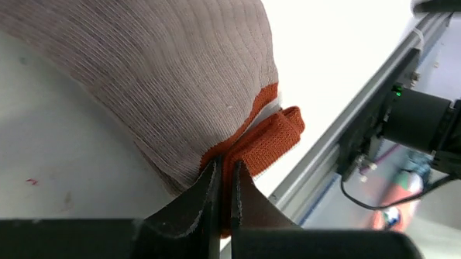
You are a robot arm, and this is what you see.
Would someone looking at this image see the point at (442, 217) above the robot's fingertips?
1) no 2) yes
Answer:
1
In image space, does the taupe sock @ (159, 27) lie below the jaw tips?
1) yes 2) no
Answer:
2
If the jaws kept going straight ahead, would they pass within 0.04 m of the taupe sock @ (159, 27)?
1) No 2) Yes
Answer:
1
